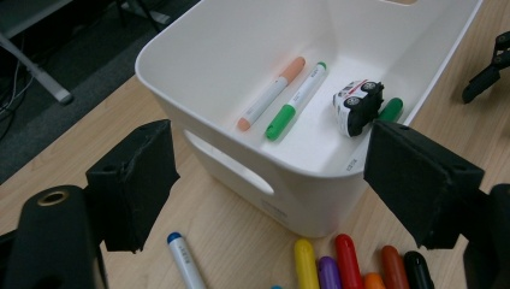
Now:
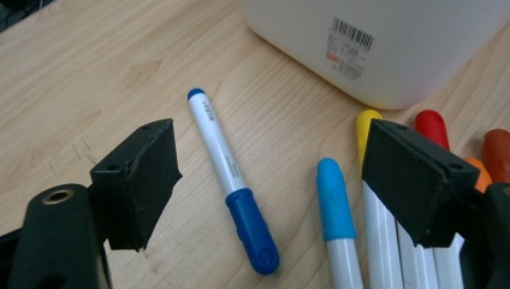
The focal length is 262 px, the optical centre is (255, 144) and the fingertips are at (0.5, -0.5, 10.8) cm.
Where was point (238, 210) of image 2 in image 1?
out of view
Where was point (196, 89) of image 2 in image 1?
[174, 234]
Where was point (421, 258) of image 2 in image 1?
out of view
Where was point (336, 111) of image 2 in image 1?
[280, 237]
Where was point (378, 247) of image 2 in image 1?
out of view
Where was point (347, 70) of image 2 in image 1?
[278, 212]
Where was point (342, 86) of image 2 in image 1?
[279, 220]
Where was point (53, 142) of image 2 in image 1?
out of view
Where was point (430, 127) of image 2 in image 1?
[344, 249]
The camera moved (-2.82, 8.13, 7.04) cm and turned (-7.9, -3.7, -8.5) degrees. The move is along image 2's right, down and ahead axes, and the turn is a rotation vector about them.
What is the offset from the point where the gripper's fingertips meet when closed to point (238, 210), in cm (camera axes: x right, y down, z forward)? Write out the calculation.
Same point in image 1: out of view, so can't triangulate
Estimated depth ≈ 15.2 cm
Right of the camera = (x - centre x) · depth / focal length = (238 - 255) · 15.2 / 262 = -1.0 cm
Down from the camera = (y - centre y) · depth / focal length = (210 - 144) · 15.2 / 262 = 3.8 cm
Offset = (right, down, depth) - fingertips = (-1.0, 3.8, 15.2) - (0.5, -0.5, 10.8) = (-1.5, 4.3, 4.4) cm
Would the fingertips close on that exact spot? no
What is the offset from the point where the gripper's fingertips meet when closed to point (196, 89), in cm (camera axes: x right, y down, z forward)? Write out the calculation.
Same point in image 1: (174, 234)
Lens distortion: small
Corrected for the turn = (174, 234) rotated by (7.9, 3.7, 8.5) degrees = (185, 183)
Disparity in y = 183 - 89 = 94 px
Pixels from centre = 183 - 144 = 39 px
Depth = (focal length · move down - pixels from centre · move ahead) / disparity = (262 · 8.13 - 39 · 7.04) / 94 = (2130.06 - 274.56) / 94 = 1855.5 / 94 = 19.7 cm
Right of the camera = (x - centre x) · depth / focal length = (196 - 255) · 19.7 / 262 = -4.4 cm
Down from the camera = (y - centre y) · depth / focal length = (89 - 144) · 19.7 / 262 = -4.1 cm
Offset = (right, down, depth) - fingertips = (-4.4, -4.1, 19.7) - (0.5, -0.5, 10.8) = (-4.9, -3.6, 8.9) cm
Would the fingertips close on that exact spot? no
